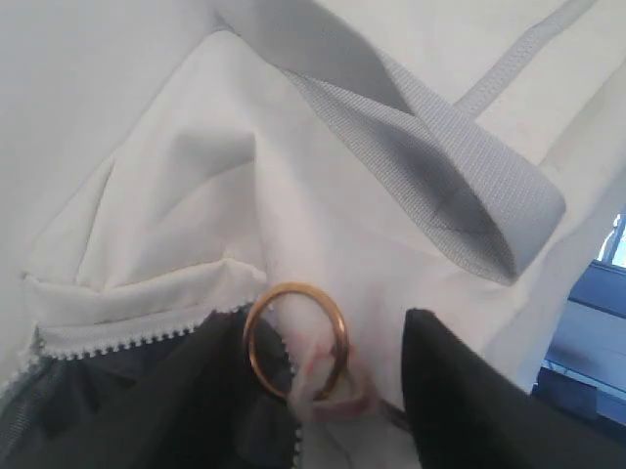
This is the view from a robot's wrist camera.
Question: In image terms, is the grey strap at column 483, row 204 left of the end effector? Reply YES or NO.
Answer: NO.

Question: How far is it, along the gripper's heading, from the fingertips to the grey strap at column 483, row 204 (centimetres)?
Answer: 3.0

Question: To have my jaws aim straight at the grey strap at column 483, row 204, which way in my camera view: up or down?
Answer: up

